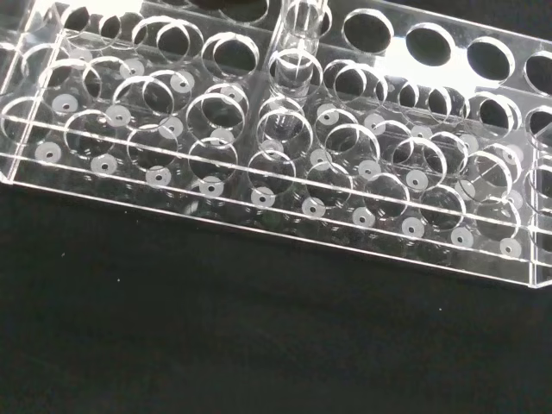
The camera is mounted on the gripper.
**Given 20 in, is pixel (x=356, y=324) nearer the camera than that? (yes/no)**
yes

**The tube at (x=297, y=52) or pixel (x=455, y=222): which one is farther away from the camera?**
pixel (x=455, y=222)

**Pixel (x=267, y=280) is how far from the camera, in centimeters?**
23.6 cm

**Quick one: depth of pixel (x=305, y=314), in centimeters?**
23.4 cm

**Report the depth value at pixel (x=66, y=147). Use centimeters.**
23.2 cm

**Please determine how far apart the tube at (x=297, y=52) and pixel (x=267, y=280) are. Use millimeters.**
99 mm

